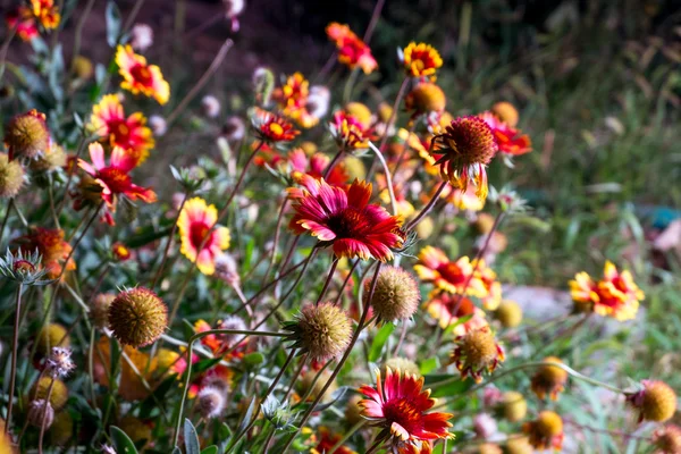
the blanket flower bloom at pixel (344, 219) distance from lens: 19 inches
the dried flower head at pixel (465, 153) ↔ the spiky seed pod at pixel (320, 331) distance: 4 inches
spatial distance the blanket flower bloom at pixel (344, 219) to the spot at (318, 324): 2 inches
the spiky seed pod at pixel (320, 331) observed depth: 18 inches
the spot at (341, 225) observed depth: 19 inches
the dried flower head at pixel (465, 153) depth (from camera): 19 inches
